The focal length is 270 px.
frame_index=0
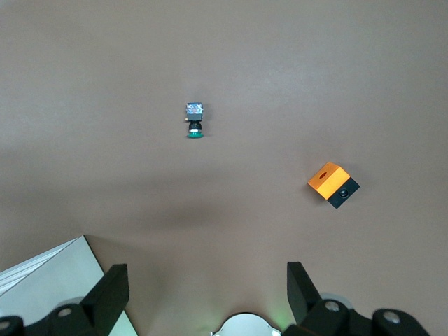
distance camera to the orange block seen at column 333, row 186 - 23.0 inches.
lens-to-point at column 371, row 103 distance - 24.5 inches.
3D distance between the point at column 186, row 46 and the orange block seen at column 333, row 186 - 17.8 inches.
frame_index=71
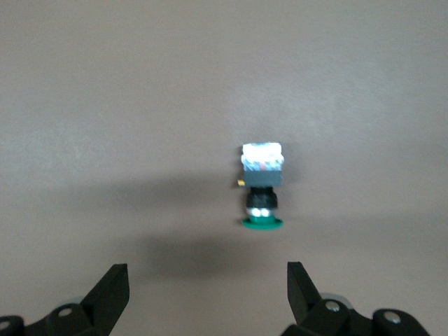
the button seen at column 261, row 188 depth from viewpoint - 9.5 inches.
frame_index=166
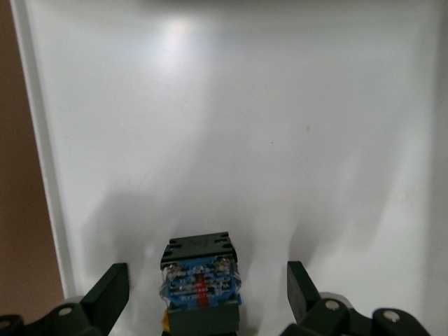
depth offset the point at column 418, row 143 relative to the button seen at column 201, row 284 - 0.9 inches.
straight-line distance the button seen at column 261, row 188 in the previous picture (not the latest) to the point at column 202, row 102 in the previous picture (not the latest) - 4.0 inches.
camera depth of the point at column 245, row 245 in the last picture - 6.0 inches.
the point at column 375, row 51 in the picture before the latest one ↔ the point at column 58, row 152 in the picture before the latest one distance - 13.0 inches.
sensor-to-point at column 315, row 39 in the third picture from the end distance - 23.8 inches.
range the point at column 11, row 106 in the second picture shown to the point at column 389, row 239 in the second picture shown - 16.1 inches.
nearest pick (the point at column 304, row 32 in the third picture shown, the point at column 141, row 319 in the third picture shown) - The point at column 304, row 32 in the third picture shown.
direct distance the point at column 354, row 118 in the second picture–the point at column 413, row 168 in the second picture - 2.8 inches.
